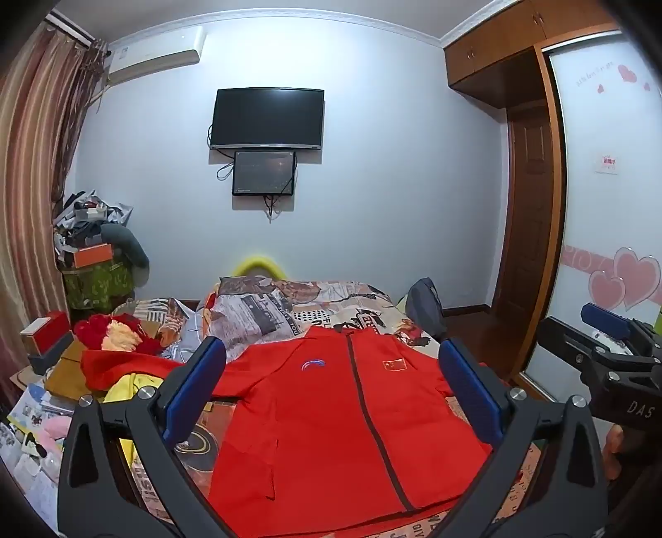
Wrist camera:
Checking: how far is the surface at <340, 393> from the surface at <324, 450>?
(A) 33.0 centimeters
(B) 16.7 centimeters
(B) 16.7 centimeters
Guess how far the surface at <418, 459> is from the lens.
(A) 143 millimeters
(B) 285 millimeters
(B) 285 millimeters
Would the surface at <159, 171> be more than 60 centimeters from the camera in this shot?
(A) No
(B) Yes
(B) Yes
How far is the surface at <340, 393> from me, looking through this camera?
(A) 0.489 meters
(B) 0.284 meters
(A) 0.489 meters
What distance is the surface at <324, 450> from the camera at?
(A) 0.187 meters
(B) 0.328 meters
(B) 0.328 meters
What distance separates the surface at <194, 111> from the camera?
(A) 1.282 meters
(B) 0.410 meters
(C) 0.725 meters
(A) 1.282 meters
